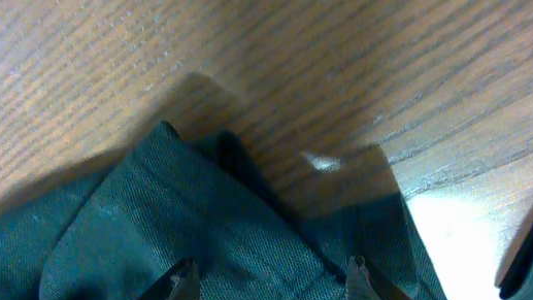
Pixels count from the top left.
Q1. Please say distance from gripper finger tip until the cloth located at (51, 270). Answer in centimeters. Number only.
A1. 10.8

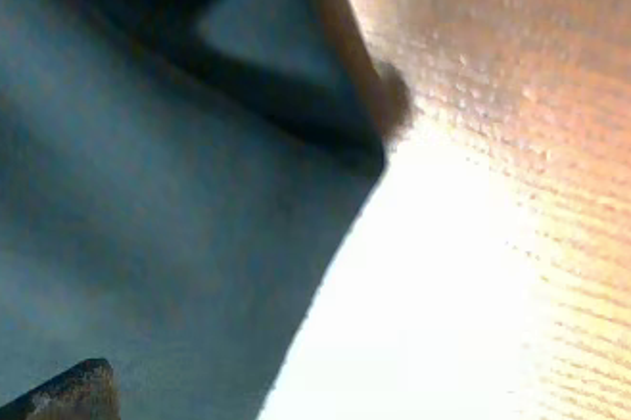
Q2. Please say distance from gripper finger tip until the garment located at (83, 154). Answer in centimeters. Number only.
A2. 11.2

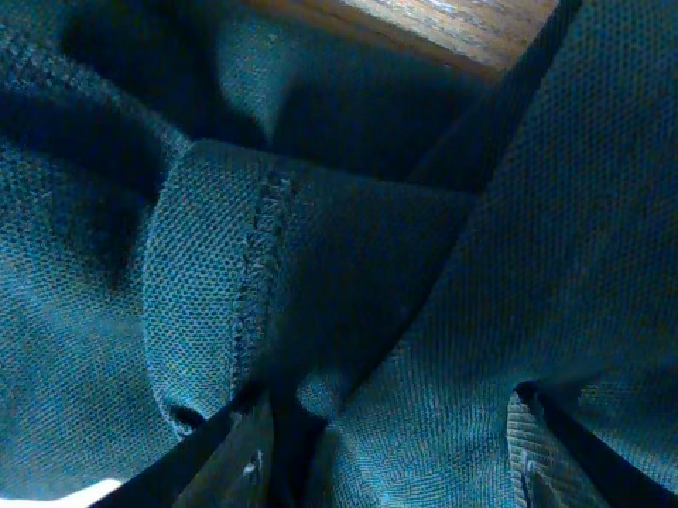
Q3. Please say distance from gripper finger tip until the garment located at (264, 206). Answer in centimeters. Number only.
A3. 5.0

